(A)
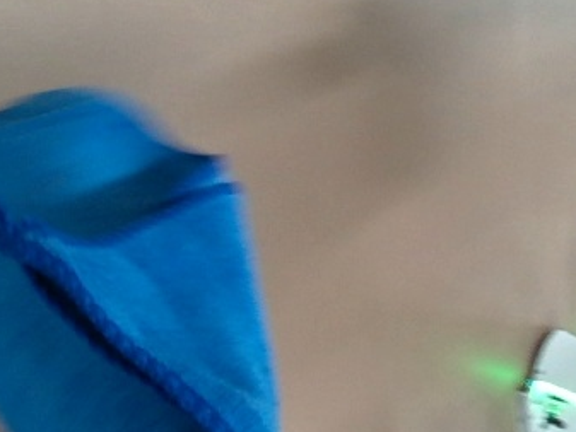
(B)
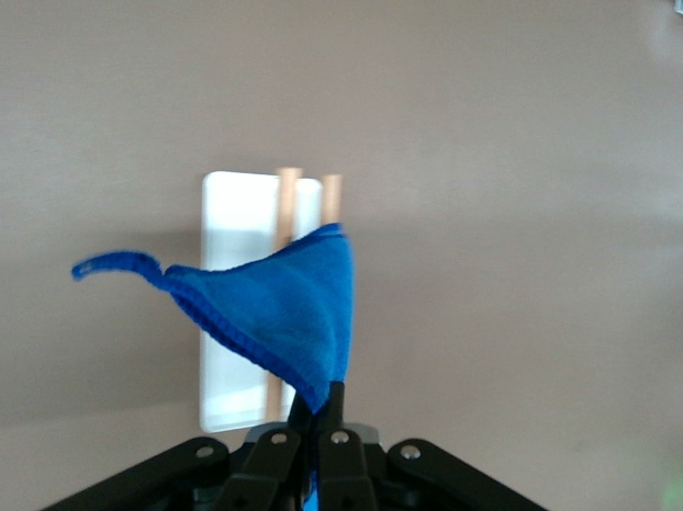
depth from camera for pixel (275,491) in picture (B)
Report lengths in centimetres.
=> Approx. 9.0 centimetres
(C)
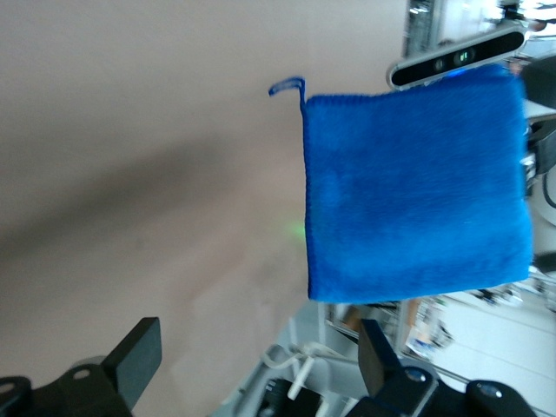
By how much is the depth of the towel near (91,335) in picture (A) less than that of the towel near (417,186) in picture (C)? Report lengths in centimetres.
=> 3.0 centimetres
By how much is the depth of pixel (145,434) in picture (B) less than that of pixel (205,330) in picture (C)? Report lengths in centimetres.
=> 35.7 centimetres
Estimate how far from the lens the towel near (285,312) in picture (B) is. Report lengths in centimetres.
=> Approx. 16.1 centimetres
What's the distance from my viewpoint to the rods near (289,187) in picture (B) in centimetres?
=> Approx. 35.0 centimetres
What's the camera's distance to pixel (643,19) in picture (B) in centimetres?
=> Approx. 58.5 centimetres
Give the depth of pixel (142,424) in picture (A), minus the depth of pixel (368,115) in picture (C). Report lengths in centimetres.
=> -3.5 centimetres
